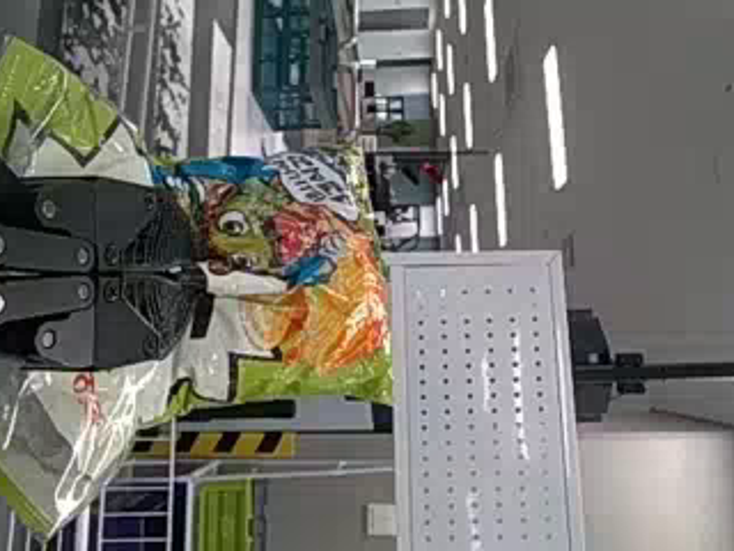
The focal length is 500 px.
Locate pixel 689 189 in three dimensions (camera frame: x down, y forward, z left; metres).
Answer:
(-0.420, 2.408, -1.572)

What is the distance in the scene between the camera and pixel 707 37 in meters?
2.303

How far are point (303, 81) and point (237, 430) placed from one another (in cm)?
149.6

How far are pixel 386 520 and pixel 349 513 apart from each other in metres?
0.159

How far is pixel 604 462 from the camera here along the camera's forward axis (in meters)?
2.077

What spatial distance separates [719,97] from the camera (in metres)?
2.221

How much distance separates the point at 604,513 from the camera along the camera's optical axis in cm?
205.4

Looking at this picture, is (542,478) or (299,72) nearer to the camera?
(542,478)

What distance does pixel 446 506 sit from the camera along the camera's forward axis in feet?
1.757

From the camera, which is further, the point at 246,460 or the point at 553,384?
the point at 246,460

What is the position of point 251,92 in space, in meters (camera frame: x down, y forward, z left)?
(-0.629, 1.703, 0.399)

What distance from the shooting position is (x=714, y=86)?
88.81 inches

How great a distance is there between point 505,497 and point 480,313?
0.654 feet

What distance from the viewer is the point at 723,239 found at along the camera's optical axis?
2181mm

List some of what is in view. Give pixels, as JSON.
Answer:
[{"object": "green bag", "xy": [338, 334]}]

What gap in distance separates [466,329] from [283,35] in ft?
5.139

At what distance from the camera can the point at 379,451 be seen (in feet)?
7.096

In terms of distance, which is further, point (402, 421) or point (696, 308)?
point (696, 308)
